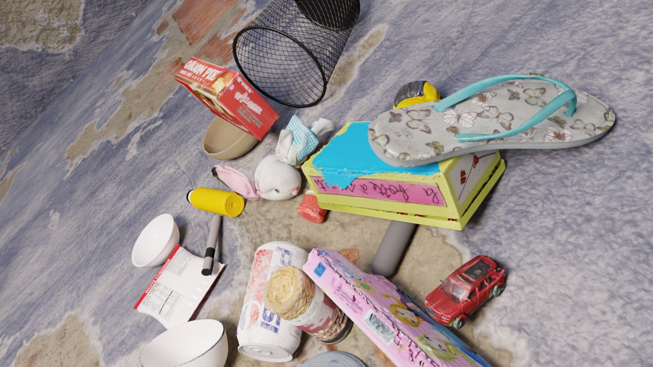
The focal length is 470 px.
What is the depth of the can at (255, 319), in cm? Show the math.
Endpoints: (285, 241), (265, 361)
Actual size ≈ 15.5 cm
Apparent size = √((285 − 265)² + (361 − 241)²) = 122 px
Distance from the camera = focal length × actual size ÷ apparent size = 470 × 15.5 ÷ 122 = 59.7 cm
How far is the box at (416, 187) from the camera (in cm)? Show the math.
Endpoints: (308, 159), (492, 189)
Actual size ≈ 23.1 cm
Apparent size = √((492 − 308)² + (189 − 159)²) = 186 px
Distance from the camera = focal length × actual size ÷ apparent size = 470 × 23.1 ÷ 186 = 58.4 cm
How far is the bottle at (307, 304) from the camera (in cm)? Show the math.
Endpoints: (267, 280), (351, 330)
Actual size ≈ 11.2 cm
Apparent size = √((351 − 267)² + (330 − 280)²) = 98 px
Distance from the camera = focal length × actual size ÷ apparent size = 470 × 11.2 ÷ 98 = 53.7 cm
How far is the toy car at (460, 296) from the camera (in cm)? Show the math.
Endpoints: (433, 318), (499, 262)
Actual size ≈ 8.6 cm
Apparent size = √((499 − 433)² + (318 − 262)²) = 87 px
Distance from the camera = focal length × actual size ÷ apparent size = 470 × 8.6 ÷ 87 = 46.5 cm
